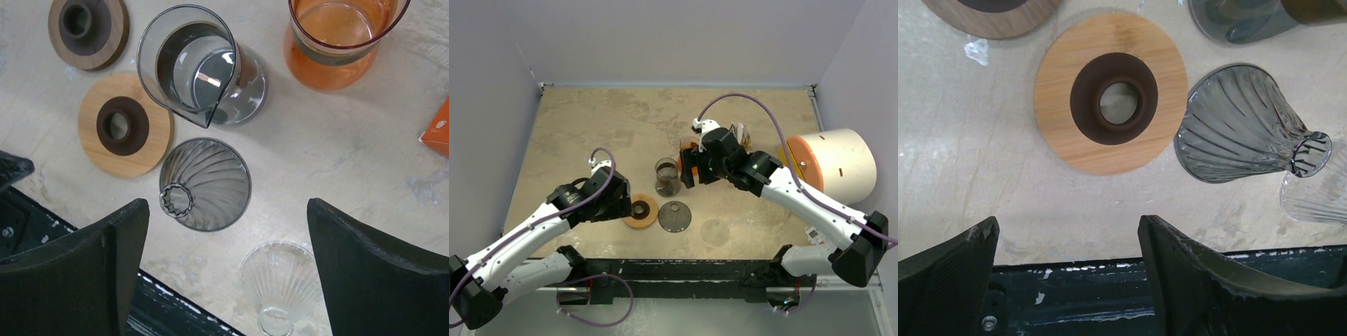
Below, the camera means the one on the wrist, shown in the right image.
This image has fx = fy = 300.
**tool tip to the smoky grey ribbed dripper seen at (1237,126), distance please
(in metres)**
0.173 metres

